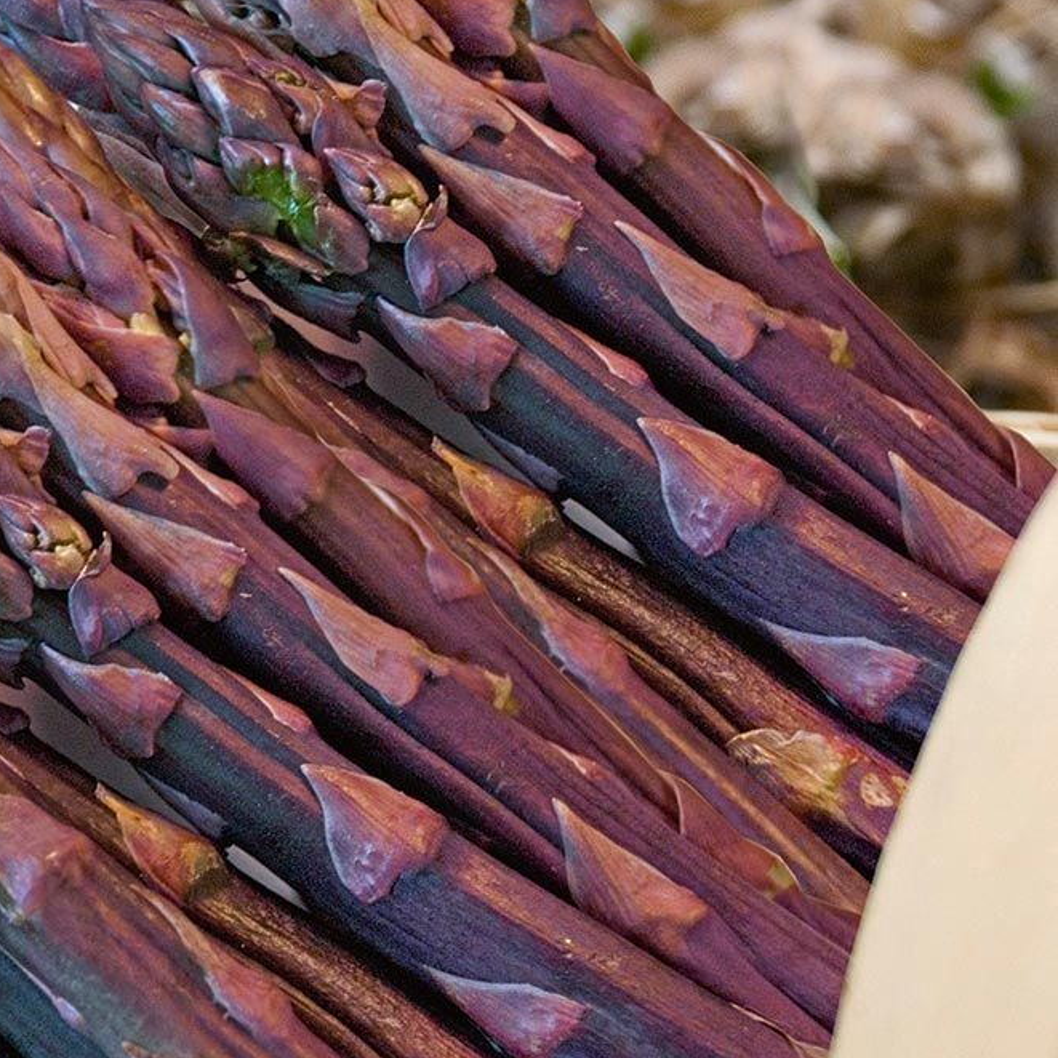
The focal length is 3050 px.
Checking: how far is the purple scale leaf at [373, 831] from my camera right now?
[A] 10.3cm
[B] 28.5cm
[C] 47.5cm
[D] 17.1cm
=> B
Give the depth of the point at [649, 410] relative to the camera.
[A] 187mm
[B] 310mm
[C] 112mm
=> B
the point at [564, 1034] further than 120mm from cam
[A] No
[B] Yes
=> B
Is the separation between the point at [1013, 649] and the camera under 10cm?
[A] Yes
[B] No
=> B
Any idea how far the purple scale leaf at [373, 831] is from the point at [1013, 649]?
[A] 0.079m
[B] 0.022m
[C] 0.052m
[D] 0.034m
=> A
